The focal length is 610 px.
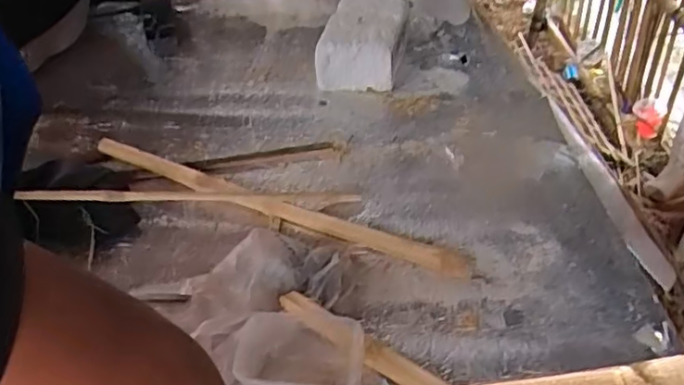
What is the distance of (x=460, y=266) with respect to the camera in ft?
2.157

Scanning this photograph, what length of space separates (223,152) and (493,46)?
50.0 centimetres

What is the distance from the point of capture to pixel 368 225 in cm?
69.7

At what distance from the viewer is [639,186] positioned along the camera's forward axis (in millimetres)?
1517

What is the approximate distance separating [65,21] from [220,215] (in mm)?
613

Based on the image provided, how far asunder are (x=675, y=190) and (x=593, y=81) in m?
0.690

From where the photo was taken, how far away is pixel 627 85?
1.893m

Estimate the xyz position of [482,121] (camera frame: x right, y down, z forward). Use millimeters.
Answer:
(201, -102, 881)

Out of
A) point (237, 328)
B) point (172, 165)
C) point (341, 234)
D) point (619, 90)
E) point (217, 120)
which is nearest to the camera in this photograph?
point (237, 328)

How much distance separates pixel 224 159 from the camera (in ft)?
2.642

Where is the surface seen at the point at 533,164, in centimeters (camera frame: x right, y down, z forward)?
(24.7, -3.6, 79.1)

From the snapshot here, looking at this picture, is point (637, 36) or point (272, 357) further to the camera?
point (637, 36)

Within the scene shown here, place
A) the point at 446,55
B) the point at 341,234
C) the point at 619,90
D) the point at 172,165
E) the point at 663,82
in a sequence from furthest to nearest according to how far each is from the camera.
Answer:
the point at 619,90
the point at 663,82
the point at 446,55
the point at 172,165
the point at 341,234

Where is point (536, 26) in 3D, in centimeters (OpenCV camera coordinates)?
(71.3, -61.1, 225.7)

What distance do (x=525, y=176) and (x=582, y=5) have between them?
1727 millimetres

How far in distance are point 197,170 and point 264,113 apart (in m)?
0.173

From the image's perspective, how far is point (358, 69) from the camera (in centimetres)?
89.7

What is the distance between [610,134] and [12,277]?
174.0 centimetres

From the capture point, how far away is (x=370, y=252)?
0.680 m

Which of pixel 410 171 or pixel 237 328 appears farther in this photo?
pixel 410 171

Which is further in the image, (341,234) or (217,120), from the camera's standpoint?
(217,120)

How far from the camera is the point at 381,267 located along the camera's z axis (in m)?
0.668

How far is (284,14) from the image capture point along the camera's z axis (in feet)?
3.763
